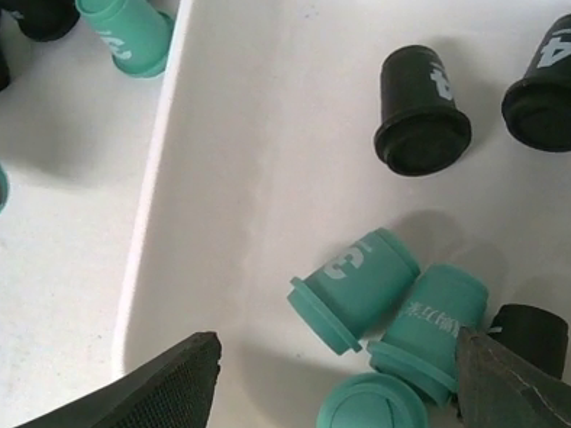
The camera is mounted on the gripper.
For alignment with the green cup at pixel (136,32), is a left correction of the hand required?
yep
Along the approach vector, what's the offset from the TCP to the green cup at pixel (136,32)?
17.1 centimetres
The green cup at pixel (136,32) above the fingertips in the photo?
yep
